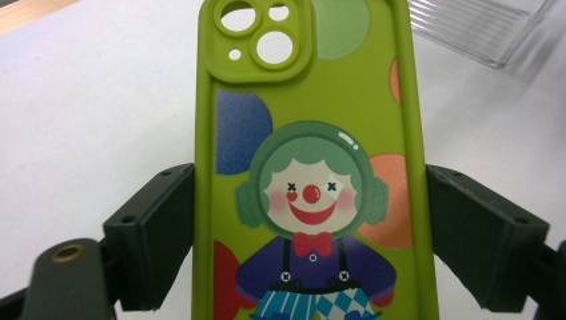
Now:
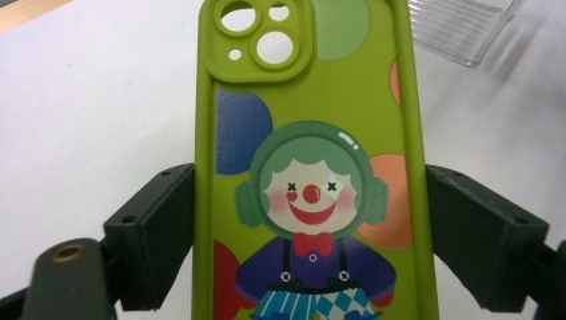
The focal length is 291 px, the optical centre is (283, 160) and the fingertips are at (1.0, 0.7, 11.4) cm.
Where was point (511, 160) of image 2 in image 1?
[538, 161]
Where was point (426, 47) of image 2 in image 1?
[452, 48]
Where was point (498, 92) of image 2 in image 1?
[524, 94]
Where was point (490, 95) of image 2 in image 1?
[516, 96]
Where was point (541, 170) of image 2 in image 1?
out of view
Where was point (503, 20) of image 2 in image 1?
[533, 23]
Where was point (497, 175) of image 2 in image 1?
[522, 176]
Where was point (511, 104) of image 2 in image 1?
[537, 106]
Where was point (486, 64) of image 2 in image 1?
[512, 66]
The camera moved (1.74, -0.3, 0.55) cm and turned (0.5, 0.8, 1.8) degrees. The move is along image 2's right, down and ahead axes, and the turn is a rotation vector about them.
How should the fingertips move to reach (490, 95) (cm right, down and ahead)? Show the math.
In image 1: (516, 96)
Lens distortion: small
With the camera's turn undone = (516, 96) rotated by (-0.5, -0.8, -1.8) degrees = (507, 92)
Shift in x = 507 − 490 = 17 px
Pixels from centre = 507 − 283 = 224 px
Depth = (focal length × move right − pixels from centre × move ahead) ÷ shift = (291 × 1.74 − 224 × 0.55) ÷ 17 = (506.34 − 123.2) ÷ 17 = 383.14 ÷ 17 = 22.5 cm
Right of the camera ≈ 16.2 cm
Down from the camera ≈ -5.1 cm
Offset = (right, down, depth) − fingertips = (16.2, -5.1, 22.5) − (1.0, 0.7, 11.4) = (15.2, -5.8, 11.1) cm
Between the fingers? no
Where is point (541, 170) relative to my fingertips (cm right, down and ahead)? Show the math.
In image 1: out of view, so can't triangulate
Estimated depth ≈ 19.6 cm
Right of the camera ≈ 17.6 cm
Down from the camera ≈ 0.7 cm
Offset = (right, down, depth) − fingertips = (17.6, 0.7, 19.6) − (1.0, 0.7, 11.4) = (16.6, 0.0, 8.2) cm
Between the fingers? no
